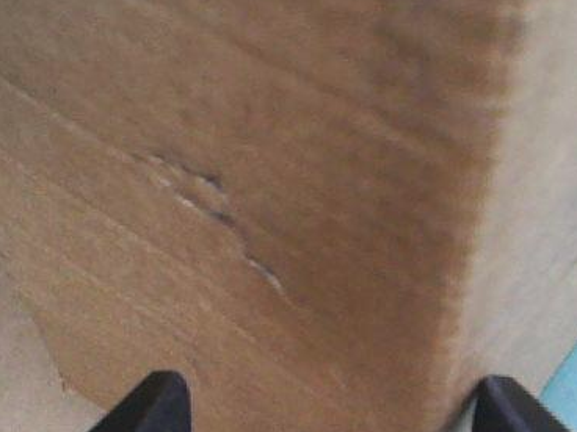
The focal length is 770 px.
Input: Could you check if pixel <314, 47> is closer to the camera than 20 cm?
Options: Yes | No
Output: Yes
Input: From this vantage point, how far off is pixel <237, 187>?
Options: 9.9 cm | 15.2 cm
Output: 9.9 cm
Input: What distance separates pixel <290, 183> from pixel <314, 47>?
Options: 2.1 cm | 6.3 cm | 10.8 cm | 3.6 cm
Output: 2.1 cm
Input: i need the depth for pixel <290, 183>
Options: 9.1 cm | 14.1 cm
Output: 9.1 cm
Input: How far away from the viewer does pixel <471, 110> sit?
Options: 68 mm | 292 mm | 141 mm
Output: 68 mm
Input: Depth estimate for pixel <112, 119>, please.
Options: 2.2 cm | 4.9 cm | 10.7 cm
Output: 10.7 cm
